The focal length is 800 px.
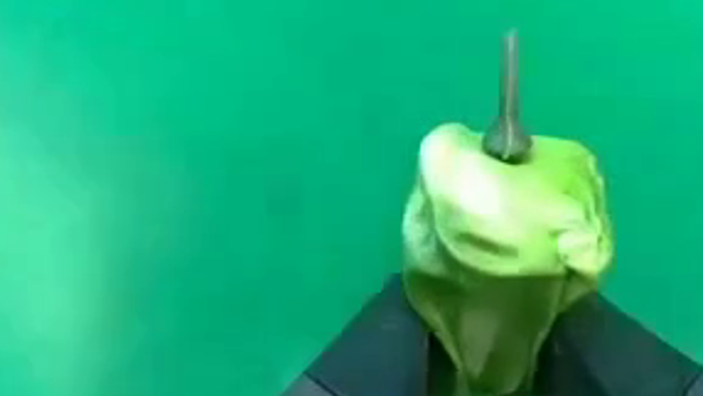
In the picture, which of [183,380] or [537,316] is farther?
[183,380]

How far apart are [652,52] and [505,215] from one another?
0.351ft

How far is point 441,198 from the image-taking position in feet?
0.304

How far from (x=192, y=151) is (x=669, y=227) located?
4.20 inches

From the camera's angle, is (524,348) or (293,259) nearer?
(524,348)

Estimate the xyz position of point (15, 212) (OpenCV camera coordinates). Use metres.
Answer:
(-0.069, 0.003, 0.173)

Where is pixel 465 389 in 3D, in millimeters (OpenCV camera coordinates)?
(14, 23, 96)

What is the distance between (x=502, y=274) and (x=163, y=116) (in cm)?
11.0

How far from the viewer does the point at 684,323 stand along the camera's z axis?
0.172 metres

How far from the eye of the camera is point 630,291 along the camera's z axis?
0.569 feet

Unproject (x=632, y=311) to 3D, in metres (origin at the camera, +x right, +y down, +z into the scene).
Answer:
(0.062, 0.025, 0.173)

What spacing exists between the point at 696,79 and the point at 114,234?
13.3 centimetres

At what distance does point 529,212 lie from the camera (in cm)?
9.1

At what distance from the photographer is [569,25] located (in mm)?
179

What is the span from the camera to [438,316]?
9.4cm

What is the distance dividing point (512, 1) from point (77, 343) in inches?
4.72

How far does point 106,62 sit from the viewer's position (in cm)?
17.9

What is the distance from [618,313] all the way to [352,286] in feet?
0.302

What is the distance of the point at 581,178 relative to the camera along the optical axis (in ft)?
0.320

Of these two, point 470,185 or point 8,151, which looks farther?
point 8,151

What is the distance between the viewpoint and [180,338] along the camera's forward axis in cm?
17.5
